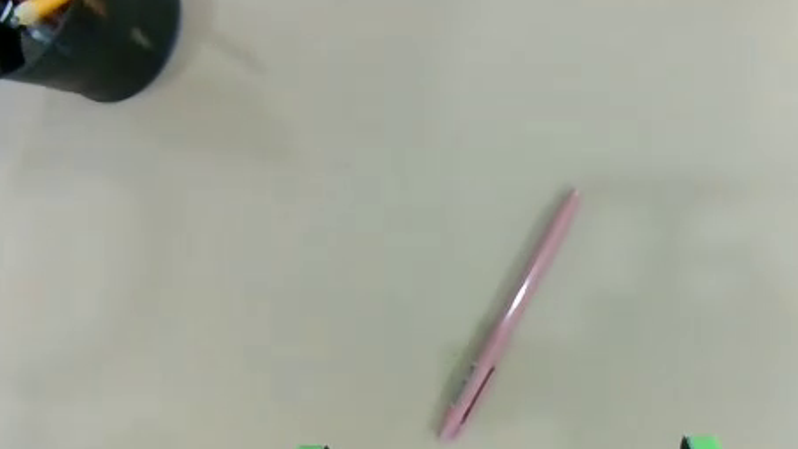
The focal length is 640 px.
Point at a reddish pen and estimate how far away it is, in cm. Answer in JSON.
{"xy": [550, 243], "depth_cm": 30.6}
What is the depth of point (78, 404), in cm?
31.8
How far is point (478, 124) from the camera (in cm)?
30.4
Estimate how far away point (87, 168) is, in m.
0.301
